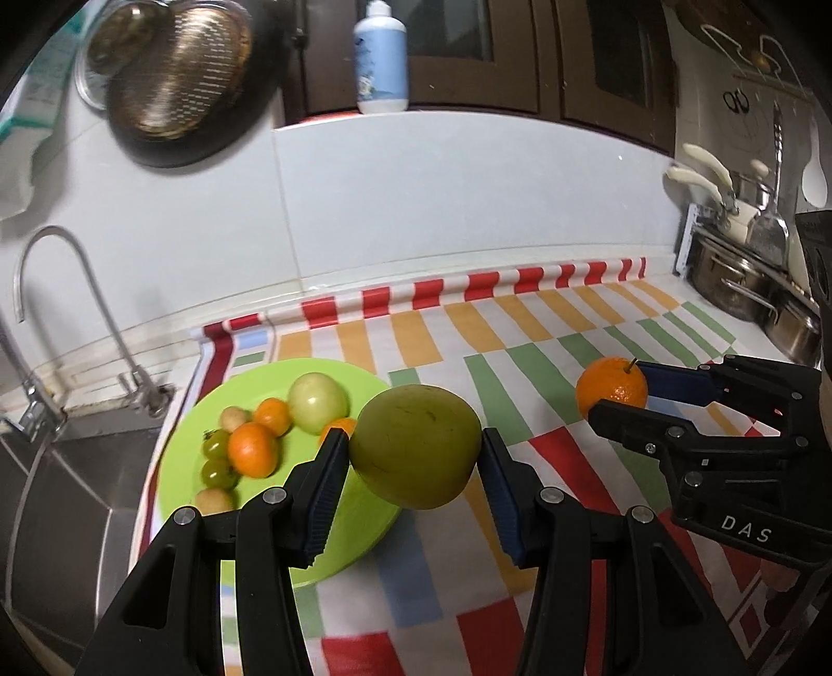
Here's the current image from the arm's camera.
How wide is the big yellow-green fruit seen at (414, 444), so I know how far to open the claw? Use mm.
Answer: 44 mm
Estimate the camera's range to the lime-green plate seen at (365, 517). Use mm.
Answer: 181 mm
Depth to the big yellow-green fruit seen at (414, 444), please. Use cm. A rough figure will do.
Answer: 10 cm
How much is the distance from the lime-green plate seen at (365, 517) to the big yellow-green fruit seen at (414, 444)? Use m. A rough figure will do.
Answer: 0.11 m
